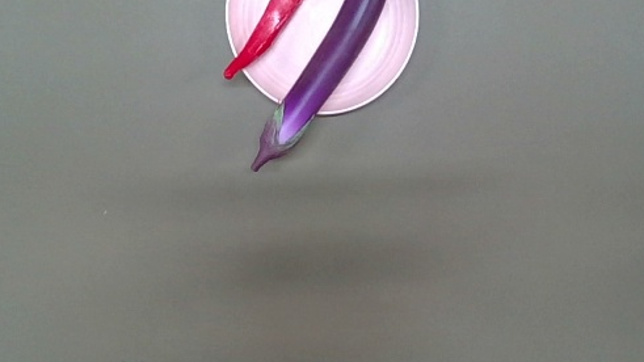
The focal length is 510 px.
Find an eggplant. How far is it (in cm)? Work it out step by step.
Location: (348, 34)
Edge pixels: (312, 57), (342, 75)
Apparent span = √((342 - 312)² + (75 - 57)²) = 35 px
True span ≈ 3.6 cm
Distance from the camera = focal length · true span / apparent span = 510 · 3.6 / 35 = 52.5 cm
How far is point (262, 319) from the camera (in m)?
0.61
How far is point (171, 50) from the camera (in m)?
0.55
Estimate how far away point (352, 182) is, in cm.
57.9
